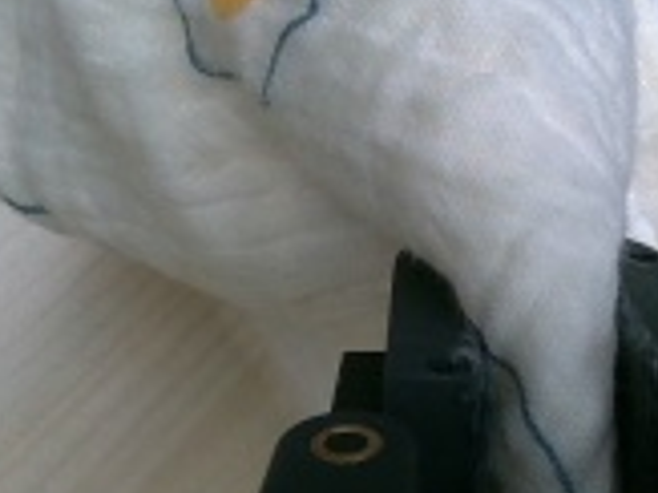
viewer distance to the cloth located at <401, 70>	8 cm
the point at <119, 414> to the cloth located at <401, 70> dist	15 cm
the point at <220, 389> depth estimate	21 cm
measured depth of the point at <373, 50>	8 cm
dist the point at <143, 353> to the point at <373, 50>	15 cm
